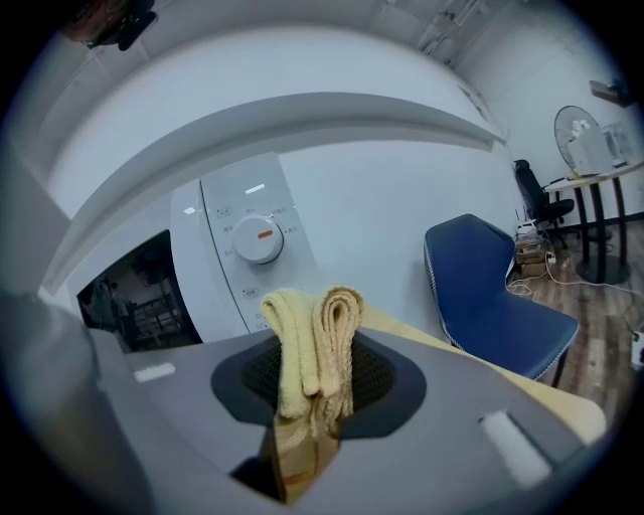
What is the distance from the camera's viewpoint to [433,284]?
462 mm

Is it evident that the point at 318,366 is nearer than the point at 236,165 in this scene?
Yes

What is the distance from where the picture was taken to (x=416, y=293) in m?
0.626

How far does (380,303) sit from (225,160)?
881 mm

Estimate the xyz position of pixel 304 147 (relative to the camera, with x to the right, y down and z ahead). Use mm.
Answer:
(-78, -458, 581)

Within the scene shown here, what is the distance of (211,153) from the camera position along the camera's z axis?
0.503 metres

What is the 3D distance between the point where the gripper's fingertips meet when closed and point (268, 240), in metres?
0.070

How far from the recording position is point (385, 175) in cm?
64.4

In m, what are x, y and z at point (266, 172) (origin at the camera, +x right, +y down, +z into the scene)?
(-0.052, -0.075, 0.127)

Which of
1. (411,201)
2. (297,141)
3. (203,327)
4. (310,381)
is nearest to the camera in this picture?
(310,381)

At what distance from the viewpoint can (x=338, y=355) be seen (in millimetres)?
78

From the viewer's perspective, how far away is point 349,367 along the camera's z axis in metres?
0.079

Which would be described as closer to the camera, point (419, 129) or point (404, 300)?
point (404, 300)

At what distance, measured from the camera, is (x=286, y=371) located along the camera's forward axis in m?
0.072

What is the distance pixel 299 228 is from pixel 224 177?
8.7 centimetres

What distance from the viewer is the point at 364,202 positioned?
61.1 cm

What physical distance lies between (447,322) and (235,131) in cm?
115.4

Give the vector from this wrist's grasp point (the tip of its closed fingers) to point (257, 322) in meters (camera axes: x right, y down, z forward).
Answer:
(-0.047, 0.005, 0.008)

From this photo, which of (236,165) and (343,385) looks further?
(236,165)

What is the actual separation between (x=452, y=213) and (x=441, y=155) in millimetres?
423

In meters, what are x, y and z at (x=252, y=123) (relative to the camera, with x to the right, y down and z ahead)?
(-0.293, -0.543, 0.487)

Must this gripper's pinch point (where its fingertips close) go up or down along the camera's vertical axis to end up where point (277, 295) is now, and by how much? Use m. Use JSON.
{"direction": "up", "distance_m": 0.025}

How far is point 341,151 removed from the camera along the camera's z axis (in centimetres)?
61.1

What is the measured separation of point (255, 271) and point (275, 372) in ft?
0.252

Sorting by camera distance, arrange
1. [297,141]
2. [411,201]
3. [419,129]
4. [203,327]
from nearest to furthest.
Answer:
[203,327] < [297,141] < [411,201] < [419,129]

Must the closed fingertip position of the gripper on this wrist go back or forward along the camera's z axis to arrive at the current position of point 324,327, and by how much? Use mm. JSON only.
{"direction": "back", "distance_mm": 26}

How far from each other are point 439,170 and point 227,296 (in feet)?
3.769
